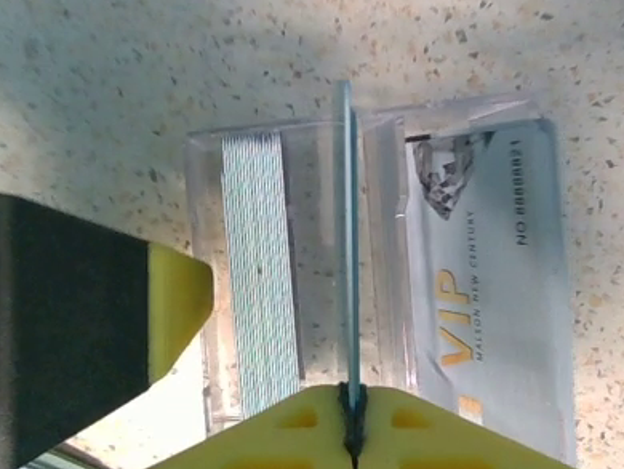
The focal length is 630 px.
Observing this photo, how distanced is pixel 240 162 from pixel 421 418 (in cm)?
10.5

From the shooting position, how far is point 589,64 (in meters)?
0.197

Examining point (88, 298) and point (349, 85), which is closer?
point (88, 298)

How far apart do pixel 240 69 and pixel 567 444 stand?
161 mm

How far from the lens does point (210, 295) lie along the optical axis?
0.189 m

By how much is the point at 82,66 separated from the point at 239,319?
132 mm

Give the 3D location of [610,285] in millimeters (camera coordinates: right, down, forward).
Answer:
(98, 17, 202)

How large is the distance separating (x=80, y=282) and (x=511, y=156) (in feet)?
0.339

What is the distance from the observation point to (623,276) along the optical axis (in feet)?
0.659

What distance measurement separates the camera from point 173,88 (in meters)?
0.235

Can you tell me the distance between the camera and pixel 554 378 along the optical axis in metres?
0.142

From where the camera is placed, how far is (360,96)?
21.7 cm

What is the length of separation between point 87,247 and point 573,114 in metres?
0.153

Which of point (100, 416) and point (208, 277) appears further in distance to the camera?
point (208, 277)

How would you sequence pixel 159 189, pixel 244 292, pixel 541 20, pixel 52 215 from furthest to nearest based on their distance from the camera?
1. pixel 159 189
2. pixel 541 20
3. pixel 244 292
4. pixel 52 215

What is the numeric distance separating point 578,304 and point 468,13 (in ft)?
0.343

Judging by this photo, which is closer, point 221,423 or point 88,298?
point 88,298

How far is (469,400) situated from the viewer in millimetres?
166

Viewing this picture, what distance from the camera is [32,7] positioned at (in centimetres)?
24.7

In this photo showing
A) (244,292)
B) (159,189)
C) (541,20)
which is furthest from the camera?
(159,189)

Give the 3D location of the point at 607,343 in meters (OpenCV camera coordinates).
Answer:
(0.098, 0.036, 0.204)

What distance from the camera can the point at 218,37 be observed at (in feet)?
0.749

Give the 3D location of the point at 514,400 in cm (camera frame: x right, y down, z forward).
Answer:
(4.9, 4.0, 15.3)
